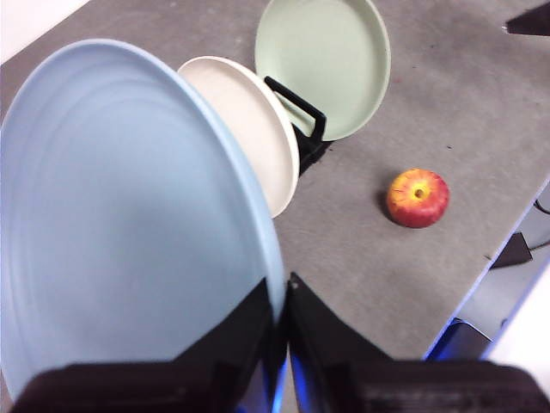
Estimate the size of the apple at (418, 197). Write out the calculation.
Physical span ~ 7.4 cm
Opposite edges: (418, 169), (418, 227)
Span in the image = 227 - 169 = 58 px
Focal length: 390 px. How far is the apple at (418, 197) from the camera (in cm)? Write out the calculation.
Distance from the camera = focal length * physical span / span in the image = 390 * 7.4 / 58 = 49.8 cm
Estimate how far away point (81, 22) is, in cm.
69.6
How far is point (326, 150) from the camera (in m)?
0.56
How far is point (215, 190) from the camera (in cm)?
14.4
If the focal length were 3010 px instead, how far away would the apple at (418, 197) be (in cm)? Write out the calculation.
Distance from the camera = focal length * physical span / span in the image = 3010 * 7.4 / 58 = 384.0 cm
